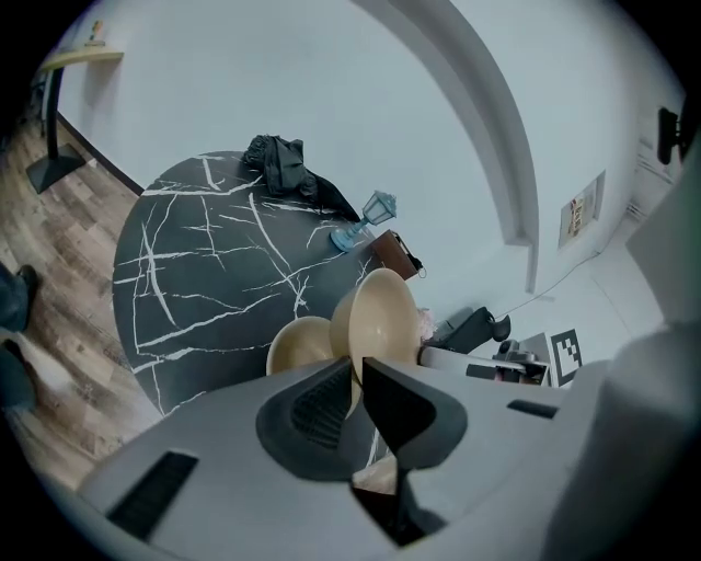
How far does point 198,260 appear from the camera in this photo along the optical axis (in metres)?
0.156

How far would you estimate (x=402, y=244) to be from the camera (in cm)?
71.1

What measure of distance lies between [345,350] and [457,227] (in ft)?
3.083

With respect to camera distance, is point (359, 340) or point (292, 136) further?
point (292, 136)

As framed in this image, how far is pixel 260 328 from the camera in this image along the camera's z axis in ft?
0.591

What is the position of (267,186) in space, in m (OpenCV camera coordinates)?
(-0.198, -0.211, 0.332)

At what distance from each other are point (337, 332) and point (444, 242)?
94.0 cm

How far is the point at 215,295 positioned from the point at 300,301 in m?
0.121

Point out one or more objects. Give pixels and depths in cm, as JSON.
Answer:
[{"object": "bowl", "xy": [380, 318], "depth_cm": 18.2}]

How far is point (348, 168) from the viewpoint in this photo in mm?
590

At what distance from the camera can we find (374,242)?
2.110 feet

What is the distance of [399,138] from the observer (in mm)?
506

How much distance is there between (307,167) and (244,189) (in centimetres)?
40.4

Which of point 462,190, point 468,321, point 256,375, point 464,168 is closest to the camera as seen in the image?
point 256,375

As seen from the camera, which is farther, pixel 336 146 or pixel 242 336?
pixel 336 146

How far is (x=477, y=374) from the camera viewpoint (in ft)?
0.391

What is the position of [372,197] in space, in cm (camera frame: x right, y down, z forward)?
(4.9, -19.2, 37.5)

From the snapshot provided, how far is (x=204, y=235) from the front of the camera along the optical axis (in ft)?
0.572
